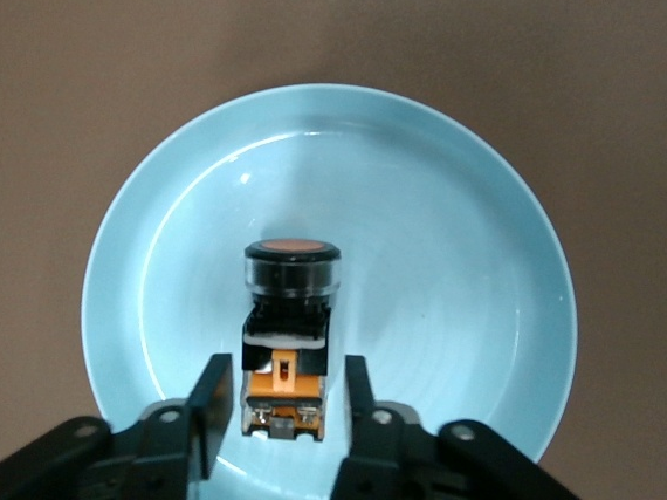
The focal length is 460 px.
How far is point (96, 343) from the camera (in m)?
0.179
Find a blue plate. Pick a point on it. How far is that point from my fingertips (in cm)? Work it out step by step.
Where the fingertips would meet: at (286, 395), depth ≈ 16.4 cm
Blue plate: at (455, 303), depth ≈ 17.9 cm
Ahead = object depth − fingertip depth = 17.9 − 16.4 = 1.5 cm
Right of the fingertips ≈ 6.6 cm
Down from the fingertips ≈ -3.1 cm
Distance = √(ahead² + right² + down²) = √(1.5² + 6.6² + (-3.1)²) = 7.4 cm
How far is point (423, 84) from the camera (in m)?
0.178
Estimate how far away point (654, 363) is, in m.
0.181
